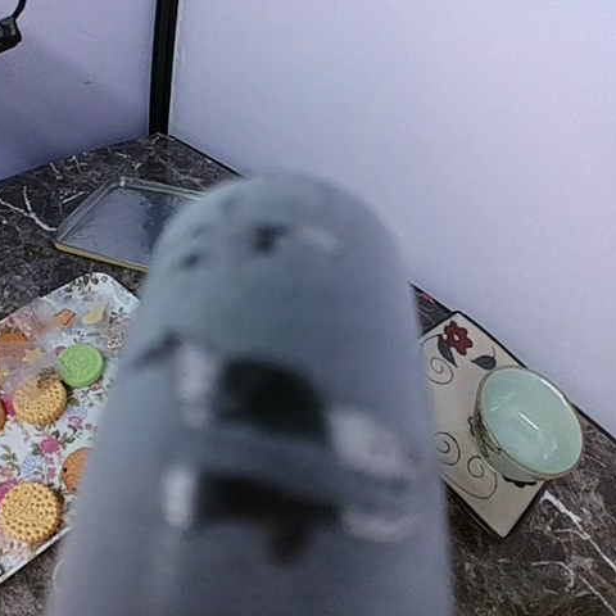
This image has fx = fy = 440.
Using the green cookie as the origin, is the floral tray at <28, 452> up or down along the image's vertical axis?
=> Down.
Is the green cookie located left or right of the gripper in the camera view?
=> Left.
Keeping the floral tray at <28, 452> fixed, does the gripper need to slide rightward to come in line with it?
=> No.
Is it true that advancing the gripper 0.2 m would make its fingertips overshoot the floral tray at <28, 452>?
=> Yes.
